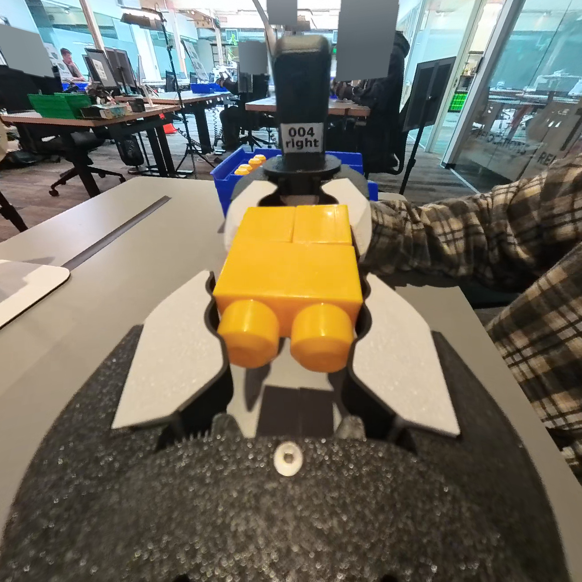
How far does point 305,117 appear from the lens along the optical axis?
0.696 feet

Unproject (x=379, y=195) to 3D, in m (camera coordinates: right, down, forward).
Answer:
(0.230, -0.249, 0.635)

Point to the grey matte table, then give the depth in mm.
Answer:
(119, 252), 411 mm

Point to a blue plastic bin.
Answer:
[226,176]

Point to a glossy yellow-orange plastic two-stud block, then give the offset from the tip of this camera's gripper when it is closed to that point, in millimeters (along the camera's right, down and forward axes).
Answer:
(288, 280), offset (0, 5, -37)

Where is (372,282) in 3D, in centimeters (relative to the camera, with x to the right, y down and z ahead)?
(3.8, -0.4, 11.5)

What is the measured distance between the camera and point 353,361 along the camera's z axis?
7.5 centimetres

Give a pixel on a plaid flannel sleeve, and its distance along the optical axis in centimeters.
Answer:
(472, 239), 34.2 centimeters

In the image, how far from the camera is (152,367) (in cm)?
7.2

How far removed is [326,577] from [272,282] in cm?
8.5

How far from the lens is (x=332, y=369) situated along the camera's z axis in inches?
4.14

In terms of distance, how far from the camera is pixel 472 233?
0.339m

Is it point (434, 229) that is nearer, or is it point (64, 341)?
point (64, 341)

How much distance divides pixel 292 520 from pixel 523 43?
4635 millimetres

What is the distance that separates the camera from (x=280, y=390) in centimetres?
23.5

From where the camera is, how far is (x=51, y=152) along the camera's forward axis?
2302 millimetres

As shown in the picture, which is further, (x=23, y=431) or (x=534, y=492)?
(x=23, y=431)

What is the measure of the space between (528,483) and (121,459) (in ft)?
0.279

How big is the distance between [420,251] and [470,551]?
1.192 feet

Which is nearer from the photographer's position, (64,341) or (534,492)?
(534,492)

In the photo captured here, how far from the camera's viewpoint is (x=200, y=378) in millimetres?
69
